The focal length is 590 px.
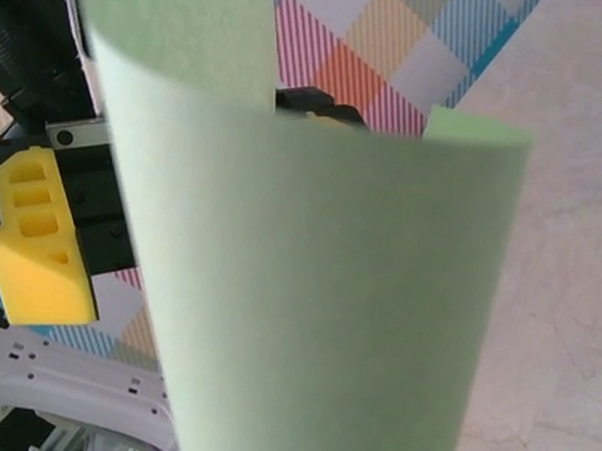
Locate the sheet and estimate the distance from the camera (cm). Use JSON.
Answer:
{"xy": [312, 285], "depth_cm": 3.9}

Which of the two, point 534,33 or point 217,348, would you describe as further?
point 534,33

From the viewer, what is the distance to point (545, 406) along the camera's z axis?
0.433 meters

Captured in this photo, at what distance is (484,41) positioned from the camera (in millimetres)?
824

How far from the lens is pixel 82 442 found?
128.3cm

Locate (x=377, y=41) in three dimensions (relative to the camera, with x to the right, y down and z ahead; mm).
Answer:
(100, -240, 788)

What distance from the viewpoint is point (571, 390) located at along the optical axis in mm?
424

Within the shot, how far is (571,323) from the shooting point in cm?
45.7

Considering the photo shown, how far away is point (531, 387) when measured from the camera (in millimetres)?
453

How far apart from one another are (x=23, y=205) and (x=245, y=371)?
0.177 m

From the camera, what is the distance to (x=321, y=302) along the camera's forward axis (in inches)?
1.56

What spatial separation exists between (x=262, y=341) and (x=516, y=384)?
0.475 m

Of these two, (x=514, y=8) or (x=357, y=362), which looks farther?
(x=514, y=8)

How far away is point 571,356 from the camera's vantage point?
17.33 inches

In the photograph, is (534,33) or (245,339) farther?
(534,33)

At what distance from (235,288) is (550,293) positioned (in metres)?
0.502

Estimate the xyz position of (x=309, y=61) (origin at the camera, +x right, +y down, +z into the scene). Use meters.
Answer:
(0.012, -0.210, 0.775)

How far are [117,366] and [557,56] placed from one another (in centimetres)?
57.1
